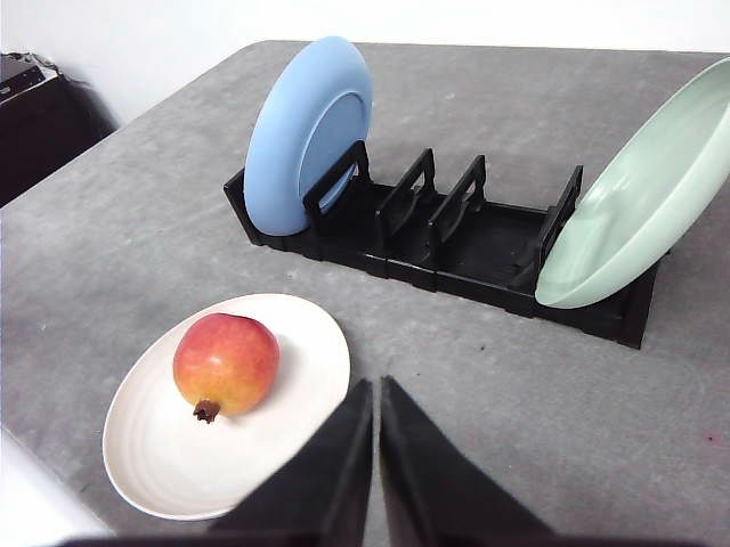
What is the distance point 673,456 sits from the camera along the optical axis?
32.5 cm

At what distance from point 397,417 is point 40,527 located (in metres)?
0.420

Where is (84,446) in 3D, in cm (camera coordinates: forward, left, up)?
(43.4, 24.3, -14.6)

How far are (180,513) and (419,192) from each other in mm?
353

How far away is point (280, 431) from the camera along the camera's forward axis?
1.313 ft

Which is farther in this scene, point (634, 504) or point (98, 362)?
point (98, 362)

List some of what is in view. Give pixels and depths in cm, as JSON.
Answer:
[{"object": "white plate", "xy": [309, 365], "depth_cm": 43.8}, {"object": "pomegranate", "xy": [227, 362], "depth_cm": 38.2}]

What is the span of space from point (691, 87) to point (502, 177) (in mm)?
216

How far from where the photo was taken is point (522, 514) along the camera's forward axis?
71 mm

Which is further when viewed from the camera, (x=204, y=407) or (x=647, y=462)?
(x=204, y=407)

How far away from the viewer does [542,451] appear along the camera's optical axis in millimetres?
345

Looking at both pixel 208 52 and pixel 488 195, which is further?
pixel 208 52

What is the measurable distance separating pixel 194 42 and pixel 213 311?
922mm

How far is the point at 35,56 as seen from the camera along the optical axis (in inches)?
63.85

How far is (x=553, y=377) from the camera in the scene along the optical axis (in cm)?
38.1

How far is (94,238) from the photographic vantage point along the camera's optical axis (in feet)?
2.171

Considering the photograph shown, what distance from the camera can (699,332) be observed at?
0.380 m

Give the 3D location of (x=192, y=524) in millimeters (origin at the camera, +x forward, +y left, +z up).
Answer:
(364, 128, -178)
